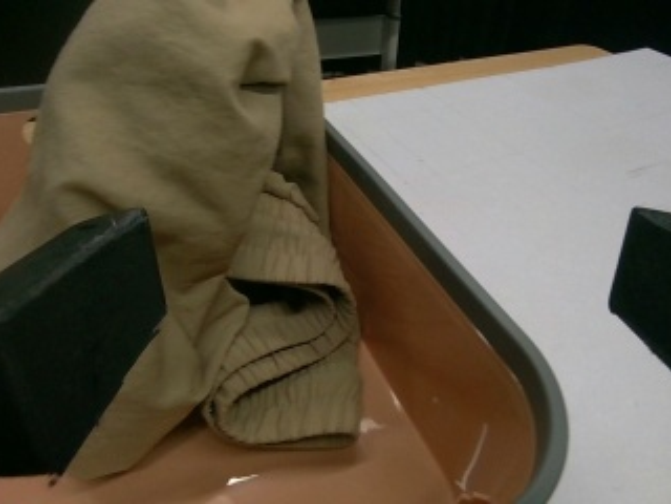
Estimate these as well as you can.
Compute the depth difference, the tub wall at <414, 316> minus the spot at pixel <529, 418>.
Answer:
5.7cm
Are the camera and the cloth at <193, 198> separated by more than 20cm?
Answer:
no
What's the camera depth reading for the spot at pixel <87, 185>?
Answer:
13.9cm
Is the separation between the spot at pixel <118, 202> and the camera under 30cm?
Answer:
yes
